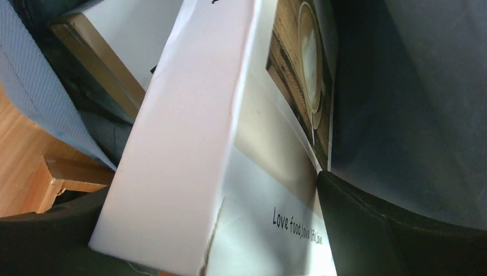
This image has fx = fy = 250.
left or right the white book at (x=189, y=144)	Left.
